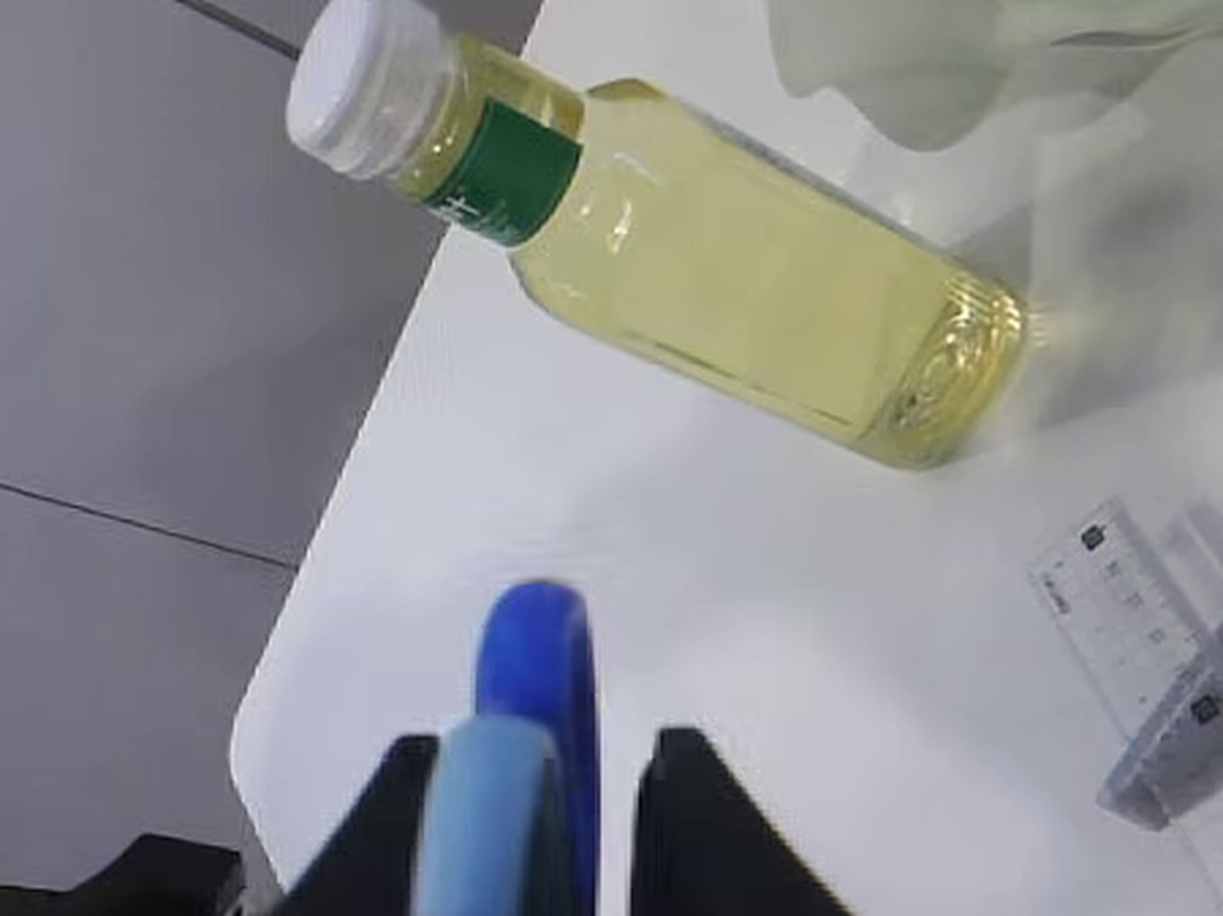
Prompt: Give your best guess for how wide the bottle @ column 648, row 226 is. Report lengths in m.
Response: About 0.058 m.

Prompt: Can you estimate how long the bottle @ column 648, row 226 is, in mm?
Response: About 208 mm.

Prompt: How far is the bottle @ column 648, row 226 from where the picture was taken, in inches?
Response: About 12.7 in.

